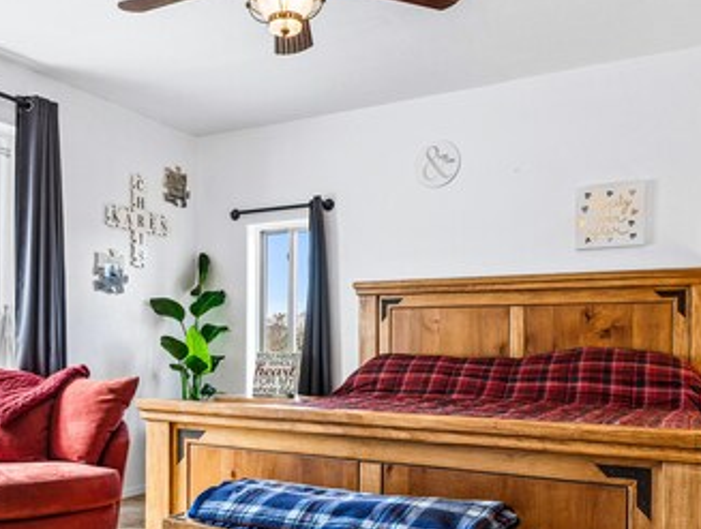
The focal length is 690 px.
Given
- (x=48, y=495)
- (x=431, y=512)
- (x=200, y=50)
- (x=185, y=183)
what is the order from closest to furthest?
(x=431, y=512) → (x=48, y=495) → (x=200, y=50) → (x=185, y=183)

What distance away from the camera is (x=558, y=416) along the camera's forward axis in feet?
8.55

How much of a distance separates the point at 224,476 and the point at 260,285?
2981mm

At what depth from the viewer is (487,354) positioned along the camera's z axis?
169 inches

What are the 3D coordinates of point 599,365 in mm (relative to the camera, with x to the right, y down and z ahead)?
(1255, 528, 3657)

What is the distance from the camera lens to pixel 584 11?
3.80 metres

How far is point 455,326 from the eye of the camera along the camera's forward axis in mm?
4431

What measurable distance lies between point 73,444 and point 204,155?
3024mm

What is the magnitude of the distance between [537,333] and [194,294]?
256 cm

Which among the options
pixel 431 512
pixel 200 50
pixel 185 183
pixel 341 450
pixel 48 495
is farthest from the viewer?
pixel 185 183

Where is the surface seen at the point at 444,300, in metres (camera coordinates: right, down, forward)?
(0.59, 0.25, 4.50)

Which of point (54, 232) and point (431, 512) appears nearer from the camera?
point (431, 512)

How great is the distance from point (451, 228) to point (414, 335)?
761 millimetres

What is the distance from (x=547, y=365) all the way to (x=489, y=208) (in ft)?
4.09

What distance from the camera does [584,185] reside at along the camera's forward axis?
444cm

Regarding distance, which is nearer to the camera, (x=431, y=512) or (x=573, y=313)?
(x=431, y=512)

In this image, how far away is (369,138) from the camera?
201 inches

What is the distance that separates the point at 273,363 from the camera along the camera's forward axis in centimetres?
498

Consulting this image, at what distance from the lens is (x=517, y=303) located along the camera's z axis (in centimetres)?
430

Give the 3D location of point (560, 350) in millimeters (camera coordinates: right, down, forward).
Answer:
(1190, 506, 4096)

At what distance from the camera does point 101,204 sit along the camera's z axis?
470cm

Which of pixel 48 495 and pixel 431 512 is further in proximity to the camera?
pixel 48 495

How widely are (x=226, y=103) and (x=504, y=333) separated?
246 cm
